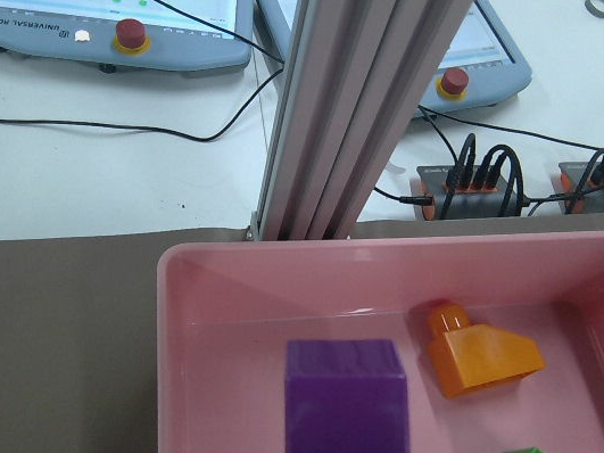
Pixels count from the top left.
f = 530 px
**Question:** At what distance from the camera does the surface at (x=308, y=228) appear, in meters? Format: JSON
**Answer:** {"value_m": 0.35}

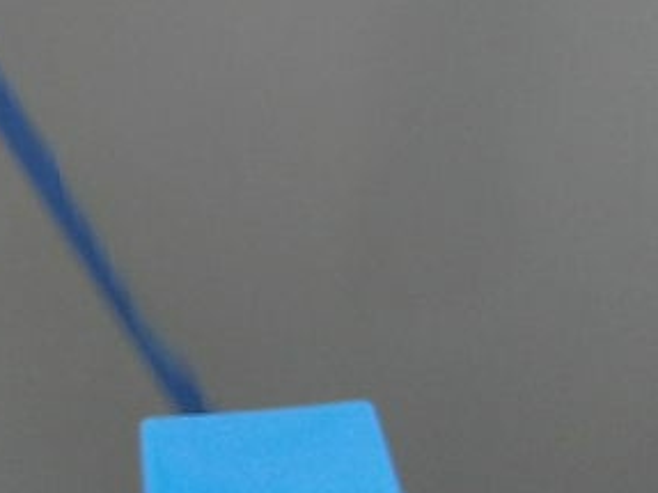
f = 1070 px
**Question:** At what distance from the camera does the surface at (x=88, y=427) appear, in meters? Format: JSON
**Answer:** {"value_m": 0.32}

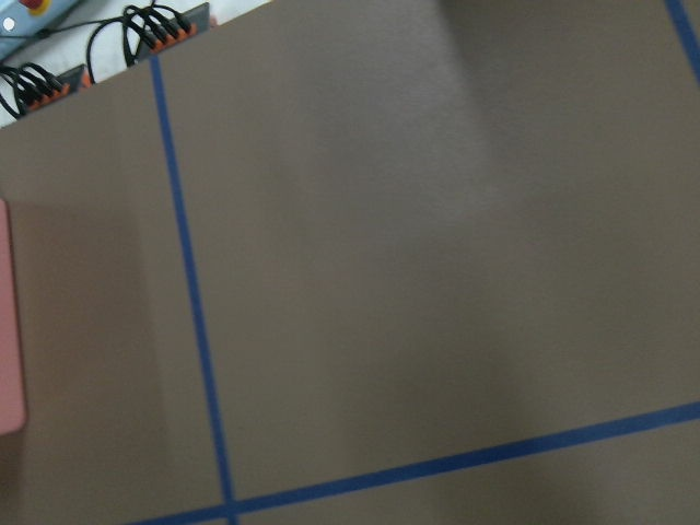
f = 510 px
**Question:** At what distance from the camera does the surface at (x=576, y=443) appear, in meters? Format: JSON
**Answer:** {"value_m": 0.33}

